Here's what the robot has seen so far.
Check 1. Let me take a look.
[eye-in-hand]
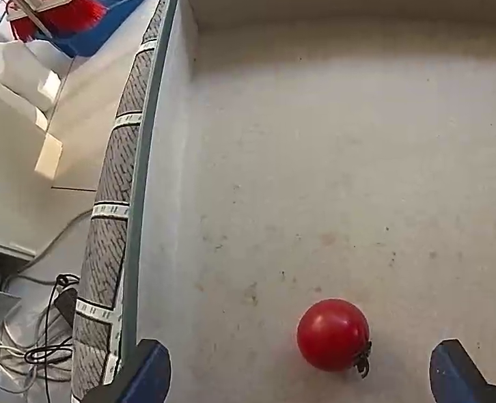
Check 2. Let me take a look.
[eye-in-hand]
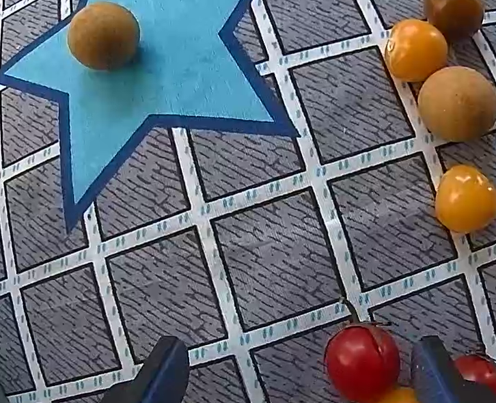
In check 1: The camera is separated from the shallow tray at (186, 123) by 7 inches.
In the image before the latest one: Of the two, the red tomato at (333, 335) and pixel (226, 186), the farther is pixel (226, 186).
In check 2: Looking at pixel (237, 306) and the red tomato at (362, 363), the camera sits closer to the red tomato at (362, 363).
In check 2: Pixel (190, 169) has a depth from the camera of 6 inches.
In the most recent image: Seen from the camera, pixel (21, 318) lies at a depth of 5 inches.
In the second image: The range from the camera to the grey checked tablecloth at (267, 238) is 5 inches.
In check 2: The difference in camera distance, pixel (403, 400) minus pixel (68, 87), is -2 inches.
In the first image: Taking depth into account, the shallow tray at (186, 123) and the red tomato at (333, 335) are 4 inches apart.
